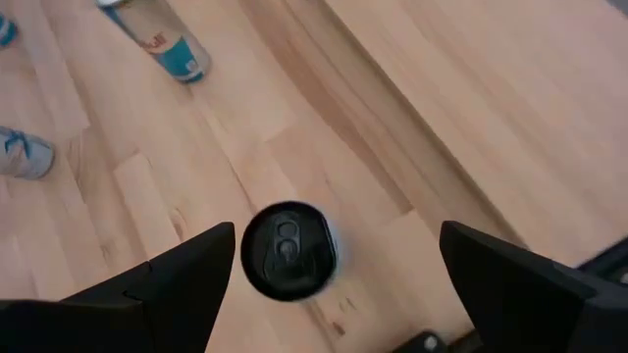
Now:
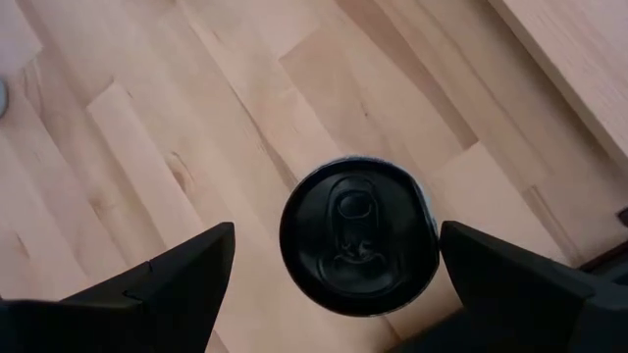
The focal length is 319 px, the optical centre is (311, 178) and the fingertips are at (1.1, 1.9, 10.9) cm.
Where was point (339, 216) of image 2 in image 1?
[277, 238]
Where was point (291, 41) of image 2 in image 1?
[275, 130]
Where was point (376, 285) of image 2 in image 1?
[299, 283]
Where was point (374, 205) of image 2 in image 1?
[299, 228]
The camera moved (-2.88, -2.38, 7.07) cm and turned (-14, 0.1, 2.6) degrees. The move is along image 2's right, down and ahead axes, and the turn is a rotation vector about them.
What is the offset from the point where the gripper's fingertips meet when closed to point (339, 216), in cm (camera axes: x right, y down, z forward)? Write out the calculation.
Same point in image 1: (277, 238)
Lens distortion: small
Without the rotation = (277, 238) rotated by (14, -0.1, -2.6) degrees = (278, 161)
Shift in x = 278 − 339 = -61 px
Pixels from centre = 278 − 311 = -33 px
Depth = (focal length × move right − pixels from centre × move ahead) ÷ shift = (319 × (-2.88) − (-33) × 7.07) ÷ (-61) = (-918.72 − (-233.31)) ÷ (-61) = -685.41 ÷ (-61) = 11.2 cm
Right of the camera = (x − centre x) × depth ÷ focal length = (339 − 311) × 11.2 ÷ 319 = 1.0 cm
Down from the camera = (y − centre y) × depth ÷ focal length = (216 − 178) × 11.2 ÷ 319 = 1.3 cm
Offset = (right, down, depth) − fingertips = (1.0, 1.3, 11.2) − (1.1, 1.9, 10.9) = (-0.1, -0.6, 0.3) cm
Would closing now pinch that exact spot? yes
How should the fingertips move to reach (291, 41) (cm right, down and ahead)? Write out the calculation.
Same point in image 1: (275, 130)
Lens distortion: small
Without the rotation = (275, 130) rotated by (14, -0.1, -2.6) degrees = (268, 47)
Shift in x = 268 − 291 = -23 px
Pixels from centre = 268 − 311 = -43 px
Depth = (focal length × move right − pixels from centre × move ahead) ÷ shift = (319 × (-2.88) − (-43) × 7.07) ÷ (-23) = (-918.72 − (-304.01)) ÷ (-23) = -614.71 ÷ (-23) = 26.7 cm
Right of the camera = (x − centre x) × depth ÷ focal length = (291 − 311) × 26.7 ÷ 319 = -1.7 cm
Down from the camera = (y − centre y) × depth ÷ focal length = (41 − 178) × 26.7 ÷ 319 = -11.5 cm
Offset = (right, down, depth) − fingertips = (-1.7, -11.5, 26.7) − (1.1, 1.9, 10.9) = (-2.8, -13.4, 15.8) cm
Would closing now pinch that exact spot? no
